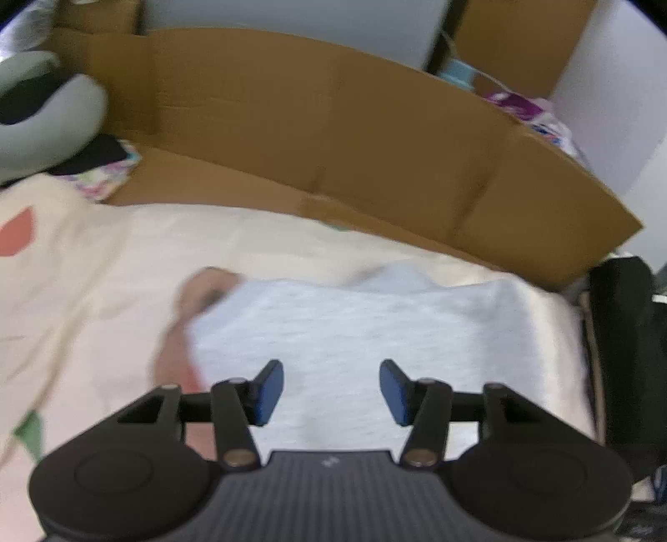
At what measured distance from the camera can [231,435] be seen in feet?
0.219

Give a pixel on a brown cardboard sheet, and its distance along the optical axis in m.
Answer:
(334, 125), 0.351 m

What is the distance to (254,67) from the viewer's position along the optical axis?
30.9 cm

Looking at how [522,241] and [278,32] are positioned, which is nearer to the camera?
[278,32]

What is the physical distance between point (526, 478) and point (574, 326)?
0.438 meters

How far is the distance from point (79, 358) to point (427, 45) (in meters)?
0.531

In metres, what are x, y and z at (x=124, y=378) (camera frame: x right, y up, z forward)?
(-0.172, -0.071, 0.207)

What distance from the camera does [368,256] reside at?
0.352 m

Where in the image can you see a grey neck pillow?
(54, 121)

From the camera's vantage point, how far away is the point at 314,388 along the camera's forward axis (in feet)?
0.779

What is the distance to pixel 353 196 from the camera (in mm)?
421

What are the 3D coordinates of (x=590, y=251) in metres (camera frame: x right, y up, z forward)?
(0.377, 0.060, 0.328)

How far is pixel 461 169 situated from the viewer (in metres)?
0.338

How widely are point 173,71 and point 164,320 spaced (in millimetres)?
366

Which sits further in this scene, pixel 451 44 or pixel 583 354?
pixel 451 44

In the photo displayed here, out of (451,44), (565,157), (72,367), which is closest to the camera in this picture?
(72,367)

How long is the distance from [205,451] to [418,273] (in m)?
0.279

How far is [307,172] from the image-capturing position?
0.413 meters

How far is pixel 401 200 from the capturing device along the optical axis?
40.2cm
